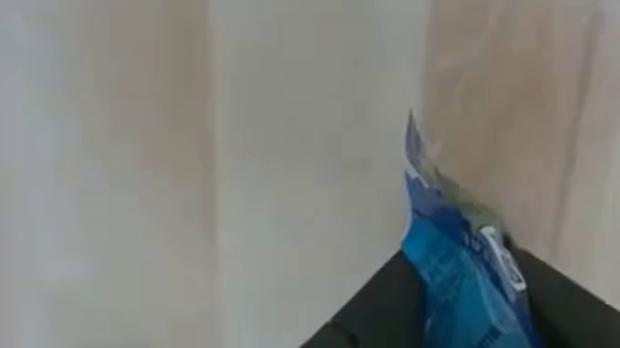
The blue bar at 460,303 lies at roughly 93 mm from the camera.
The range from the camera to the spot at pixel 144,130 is 131 mm.
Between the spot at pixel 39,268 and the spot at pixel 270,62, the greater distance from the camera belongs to the spot at pixel 39,268.
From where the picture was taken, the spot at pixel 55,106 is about 131 mm away.
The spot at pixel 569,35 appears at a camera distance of 113 mm.
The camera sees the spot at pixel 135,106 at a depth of 129 mm.
